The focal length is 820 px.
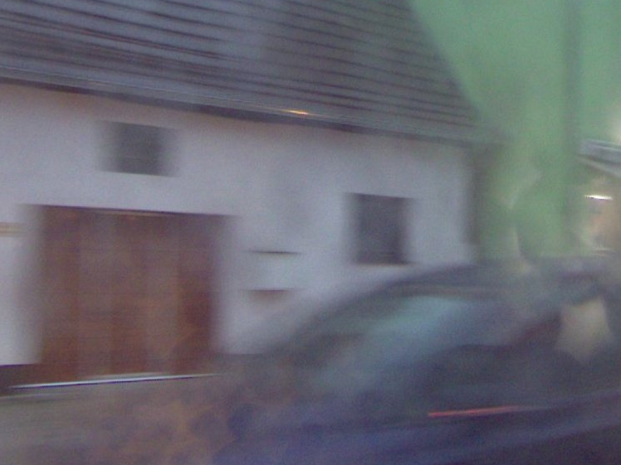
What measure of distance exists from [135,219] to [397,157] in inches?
159

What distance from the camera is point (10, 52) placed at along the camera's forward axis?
9.56 metres

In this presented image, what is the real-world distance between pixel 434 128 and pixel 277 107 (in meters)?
2.81

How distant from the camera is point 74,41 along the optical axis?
1014 centimetres

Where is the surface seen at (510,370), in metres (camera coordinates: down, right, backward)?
(0.56, 0.85, -3.37)

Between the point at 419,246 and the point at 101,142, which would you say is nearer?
the point at 101,142

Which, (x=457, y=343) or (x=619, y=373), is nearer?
(x=457, y=343)

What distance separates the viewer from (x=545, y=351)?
345 centimetres

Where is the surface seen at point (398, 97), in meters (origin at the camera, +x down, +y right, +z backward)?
(-2.02, 1.39, -12.65)

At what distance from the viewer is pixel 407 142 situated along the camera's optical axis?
12614 mm

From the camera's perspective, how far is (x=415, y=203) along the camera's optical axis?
12.7 meters

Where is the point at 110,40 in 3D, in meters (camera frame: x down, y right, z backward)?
(-2.28, -2.44, -10.54)

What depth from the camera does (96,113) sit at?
10242mm

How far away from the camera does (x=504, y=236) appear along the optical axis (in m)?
13.0

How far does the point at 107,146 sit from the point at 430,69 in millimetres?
6090

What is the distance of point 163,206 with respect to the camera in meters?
10.9

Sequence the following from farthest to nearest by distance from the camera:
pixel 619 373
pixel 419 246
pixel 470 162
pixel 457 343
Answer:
pixel 470 162 → pixel 419 246 → pixel 619 373 → pixel 457 343

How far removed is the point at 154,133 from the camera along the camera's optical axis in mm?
10658

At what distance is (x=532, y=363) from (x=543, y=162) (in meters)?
9.54

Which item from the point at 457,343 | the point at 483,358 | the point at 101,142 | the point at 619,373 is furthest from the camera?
the point at 101,142

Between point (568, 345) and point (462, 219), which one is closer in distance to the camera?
point (568, 345)

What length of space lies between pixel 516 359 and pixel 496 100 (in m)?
10.3

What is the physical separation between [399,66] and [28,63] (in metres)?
6.16
